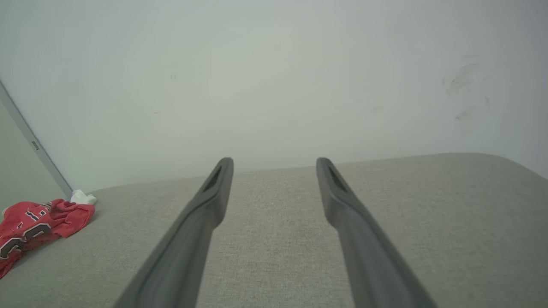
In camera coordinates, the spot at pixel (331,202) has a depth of 0.082 m.
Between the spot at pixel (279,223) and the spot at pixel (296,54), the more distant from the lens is the spot at pixel (296,54).
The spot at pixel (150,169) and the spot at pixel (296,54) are 0.640 m apart.
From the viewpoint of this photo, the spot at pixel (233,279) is 0.250 m away.
